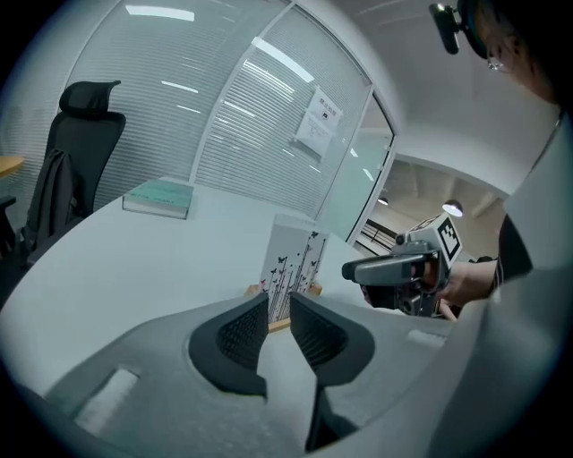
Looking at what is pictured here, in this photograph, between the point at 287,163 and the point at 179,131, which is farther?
the point at 287,163

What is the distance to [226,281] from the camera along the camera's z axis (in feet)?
0.668

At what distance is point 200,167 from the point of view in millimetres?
682

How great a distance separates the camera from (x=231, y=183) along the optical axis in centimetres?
81.3

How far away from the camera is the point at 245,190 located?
0.876 meters

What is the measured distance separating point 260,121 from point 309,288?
3.094ft

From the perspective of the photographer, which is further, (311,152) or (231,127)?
(311,152)

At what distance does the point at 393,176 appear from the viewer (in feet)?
12.442

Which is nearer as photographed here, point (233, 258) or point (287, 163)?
point (233, 258)

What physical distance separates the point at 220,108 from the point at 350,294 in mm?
1030

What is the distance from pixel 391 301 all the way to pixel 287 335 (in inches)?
6.75

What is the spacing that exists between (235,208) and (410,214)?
21.028 feet

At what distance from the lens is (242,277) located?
0.742 ft

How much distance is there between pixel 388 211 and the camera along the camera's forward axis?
5.004 m

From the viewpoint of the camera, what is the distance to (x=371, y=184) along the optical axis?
1713 mm

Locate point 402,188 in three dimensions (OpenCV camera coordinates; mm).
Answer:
(4197, -1388, 3833)

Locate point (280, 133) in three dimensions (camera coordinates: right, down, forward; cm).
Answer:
(-2.6, -63.5, 81.2)
